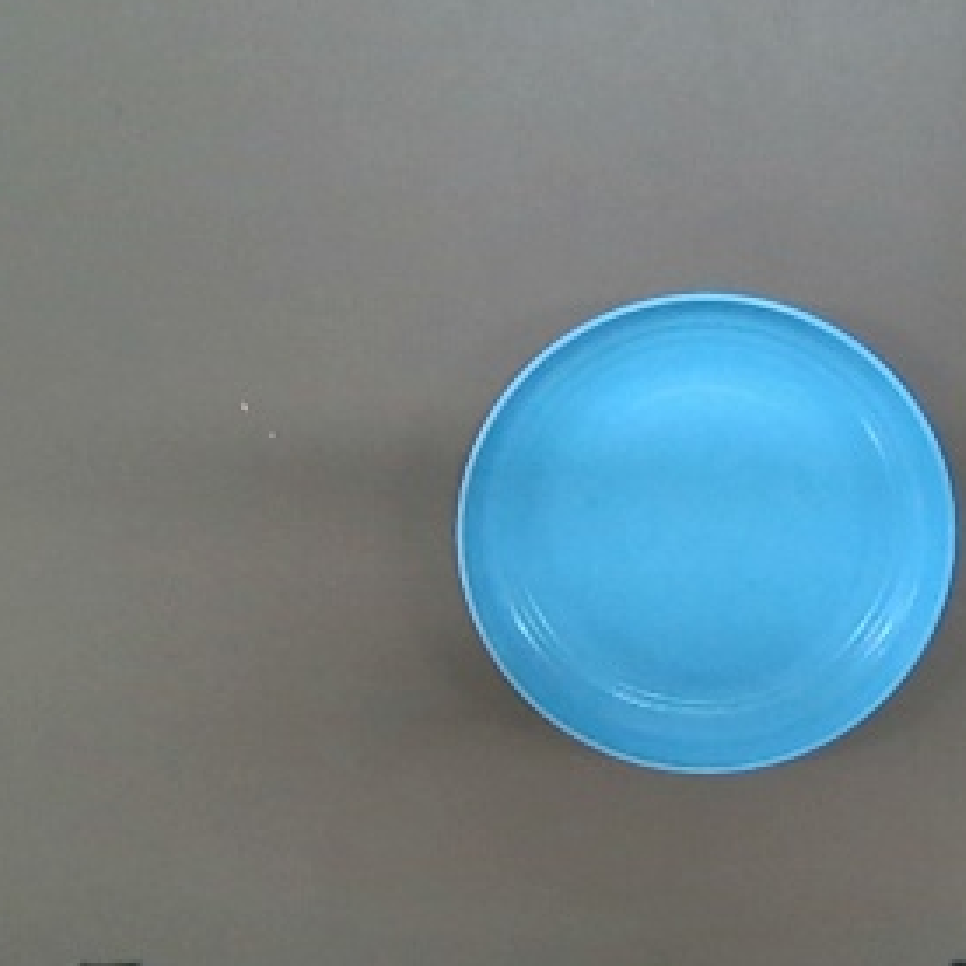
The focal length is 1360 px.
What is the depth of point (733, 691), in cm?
57.0
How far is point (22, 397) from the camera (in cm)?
55.7
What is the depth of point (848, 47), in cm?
51.6
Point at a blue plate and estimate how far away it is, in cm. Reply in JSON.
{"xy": [708, 491], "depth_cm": 55.4}
